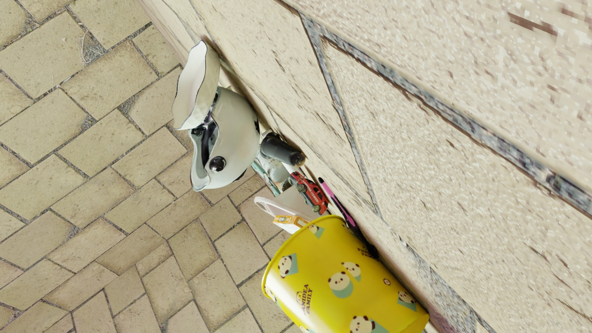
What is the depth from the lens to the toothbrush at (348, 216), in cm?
79.9
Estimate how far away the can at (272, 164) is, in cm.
121.2
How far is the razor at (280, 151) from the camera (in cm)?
87.3
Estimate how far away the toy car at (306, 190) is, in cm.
92.2
